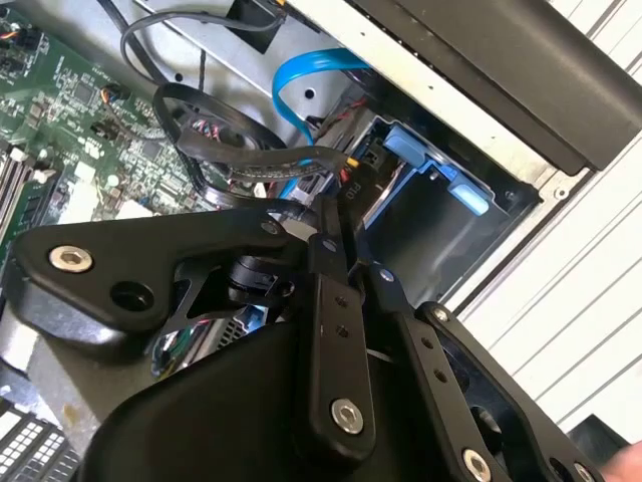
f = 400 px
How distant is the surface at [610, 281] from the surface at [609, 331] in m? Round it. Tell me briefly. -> ~0.05 metres
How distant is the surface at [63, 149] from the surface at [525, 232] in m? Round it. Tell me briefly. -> ~0.32 metres
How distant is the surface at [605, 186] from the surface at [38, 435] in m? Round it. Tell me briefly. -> ~0.53 metres
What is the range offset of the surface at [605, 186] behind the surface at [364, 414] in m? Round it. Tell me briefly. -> The surface at [605, 186] sits 0.24 metres further back.
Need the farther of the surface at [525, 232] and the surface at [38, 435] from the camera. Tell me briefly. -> The surface at [38, 435] lies farther out.
